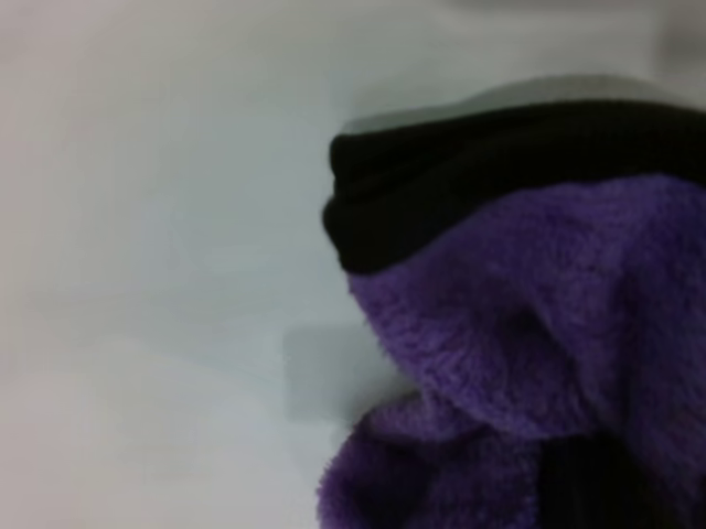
Prompt: Quick one: the point at x=233, y=328 or the rag @ x=530, y=332, which is farther out from the camera?
Response: The point at x=233, y=328.

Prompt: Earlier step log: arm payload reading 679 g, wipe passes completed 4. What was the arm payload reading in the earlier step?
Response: 679 g

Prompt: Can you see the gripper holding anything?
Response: No, no gripper is visible

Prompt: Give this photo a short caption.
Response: Purple cloth with black trim on a pale surface

Prompt: Tell me which of the point at x=23, y=495 and the point at x=296, y=230 sits nearer to the lens.
Response: The point at x=296, y=230.

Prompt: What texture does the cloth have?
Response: Fuzzy and plush

